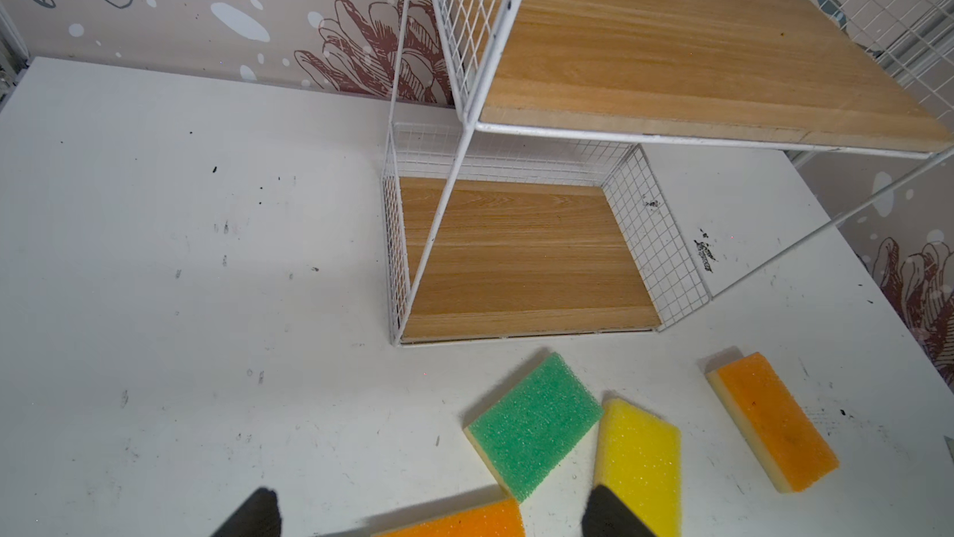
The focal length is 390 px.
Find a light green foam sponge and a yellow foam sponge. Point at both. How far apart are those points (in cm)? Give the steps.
Light green foam sponge: at (536, 423), depth ~ 33.9 cm
Yellow foam sponge: at (639, 471), depth ~ 33.8 cm
Gap in the image plane ~ 9.8 cm
Depth gap = 33.9 - 33.8 = 0.1 cm
Straight-line distance = sqrt(gap in the image plane**2 + depth gap**2) = sqrt(9.8**2 + 0.1**2) = 9.8 cm
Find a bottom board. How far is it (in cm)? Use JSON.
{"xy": [532, 268], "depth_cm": 42.7}
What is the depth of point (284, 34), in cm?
49.2
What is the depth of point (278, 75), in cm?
52.9
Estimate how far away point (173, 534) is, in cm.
27.0
